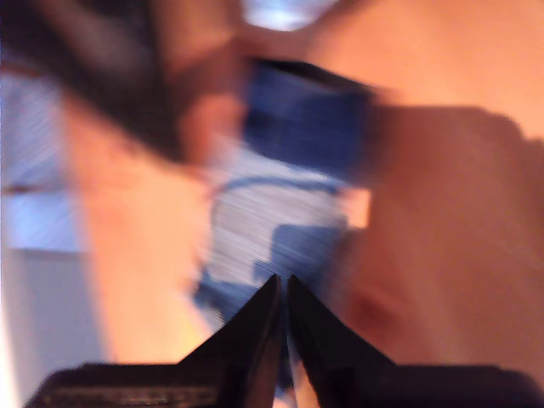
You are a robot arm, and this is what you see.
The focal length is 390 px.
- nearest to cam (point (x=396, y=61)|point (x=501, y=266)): Point (x=501, y=266)
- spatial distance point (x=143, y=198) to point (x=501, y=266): 0.19 m
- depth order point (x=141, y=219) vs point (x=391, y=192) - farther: Point (x=141, y=219)
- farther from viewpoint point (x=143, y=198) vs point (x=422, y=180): Point (x=143, y=198)
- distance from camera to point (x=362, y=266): 0.18 m
